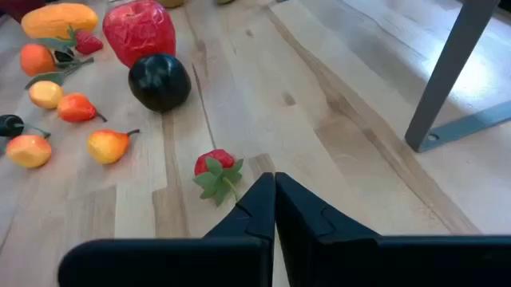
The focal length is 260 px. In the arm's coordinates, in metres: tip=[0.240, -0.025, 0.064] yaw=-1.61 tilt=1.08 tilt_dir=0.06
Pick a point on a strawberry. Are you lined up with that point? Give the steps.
Strawberry: pixel (217, 171)
Where the gripper would land if lowered straight down: (293, 247)
Gap right in the image ≈ -0.046 m
Gap up in the image ≈ 0.046 m
Image right, in the arm's axes = (cos(yaw), sin(yaw)) = (cos(-1.61), sin(-1.61)) = (-0.039, -0.999)
Image up, in the arm's axes = (-sin(yaw), cos(yaw)) = (0.999, -0.039)
Move = gap right × image right + gap up × image up = -0.046 × (-0.039, -0.999) + 0.046 × (0.999, -0.039) = (0.048, 0.044) m
Target = tip + move = (0.240, -0.025) + (0.048, 0.044) = (0.288, 0.019) m
Distance to move = √(0.048² + 0.044²) = 0.065 m
Lined up (within 0.02 m)? 0.065 ≥ 0.02, so no
